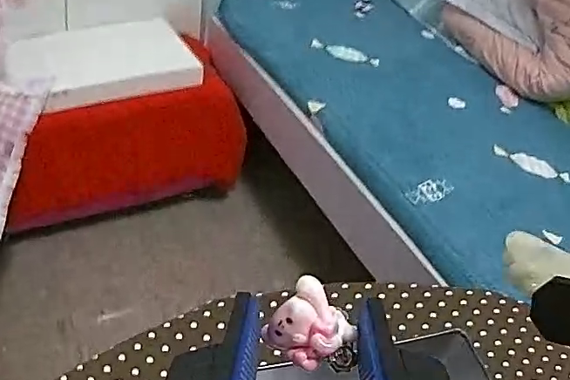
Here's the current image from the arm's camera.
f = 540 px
To fit around the pink charm located at (x=308, y=326), the fingers should spread 18 mm.
The camera is separated from the pink charm located at (x=308, y=326) by 126 mm.
